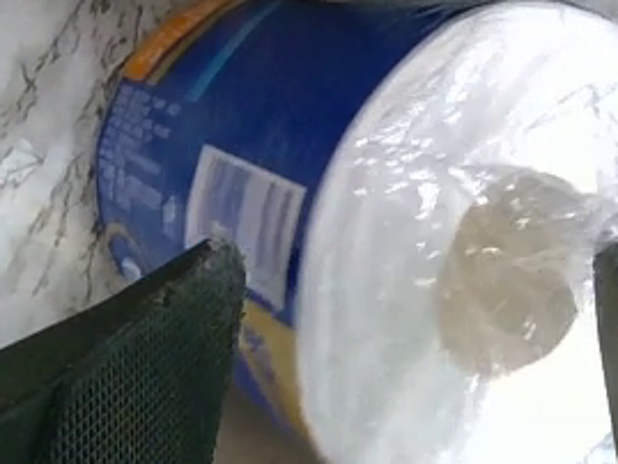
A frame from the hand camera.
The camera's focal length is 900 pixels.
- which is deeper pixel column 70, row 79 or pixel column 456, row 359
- pixel column 70, row 79
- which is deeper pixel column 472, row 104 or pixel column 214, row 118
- pixel column 214, row 118
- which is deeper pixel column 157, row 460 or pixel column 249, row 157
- pixel column 249, row 157
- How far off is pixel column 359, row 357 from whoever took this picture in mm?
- approximately 161 millimeters
